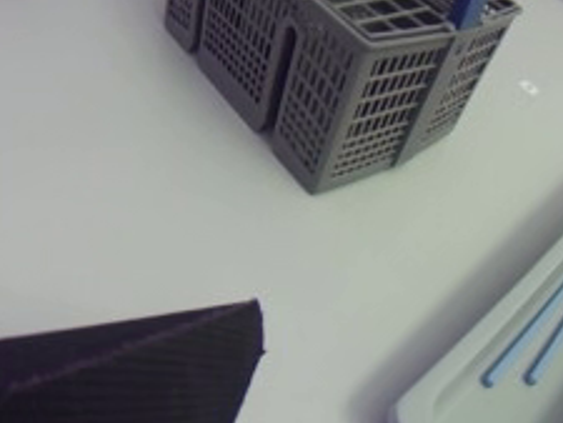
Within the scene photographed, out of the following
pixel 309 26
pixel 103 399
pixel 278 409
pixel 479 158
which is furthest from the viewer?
pixel 479 158

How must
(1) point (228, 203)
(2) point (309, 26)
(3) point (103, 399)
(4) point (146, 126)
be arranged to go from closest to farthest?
1. (3) point (103, 399)
2. (2) point (309, 26)
3. (1) point (228, 203)
4. (4) point (146, 126)

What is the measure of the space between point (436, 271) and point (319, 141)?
10.6cm

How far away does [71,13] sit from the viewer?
0.438m

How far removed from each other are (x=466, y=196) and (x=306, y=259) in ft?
0.435

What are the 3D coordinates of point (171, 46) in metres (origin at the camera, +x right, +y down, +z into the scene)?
(-0.091, -0.126, 0.431)

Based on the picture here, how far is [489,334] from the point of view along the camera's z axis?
264 mm

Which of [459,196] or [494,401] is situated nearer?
[494,401]

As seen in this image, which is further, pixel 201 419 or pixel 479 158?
pixel 479 158

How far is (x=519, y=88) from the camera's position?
0.490 m

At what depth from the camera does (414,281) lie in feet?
1.077

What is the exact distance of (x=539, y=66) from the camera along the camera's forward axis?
0.529 meters

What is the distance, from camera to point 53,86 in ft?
1.242

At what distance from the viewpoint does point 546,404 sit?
28.3 cm

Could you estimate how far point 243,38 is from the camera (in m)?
0.355

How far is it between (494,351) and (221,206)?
0.179 metres

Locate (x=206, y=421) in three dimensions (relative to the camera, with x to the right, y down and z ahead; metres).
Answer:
(-0.014, 0.034, 0.089)

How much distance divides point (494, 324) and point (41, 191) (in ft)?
0.868

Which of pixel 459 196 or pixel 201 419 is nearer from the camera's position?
pixel 201 419

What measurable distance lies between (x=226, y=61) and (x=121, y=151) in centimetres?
9.5

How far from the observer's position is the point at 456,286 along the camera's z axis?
33.0 cm

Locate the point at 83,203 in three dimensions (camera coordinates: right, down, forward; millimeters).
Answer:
(-118, -3, 322)

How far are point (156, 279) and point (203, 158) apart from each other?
9.4 cm
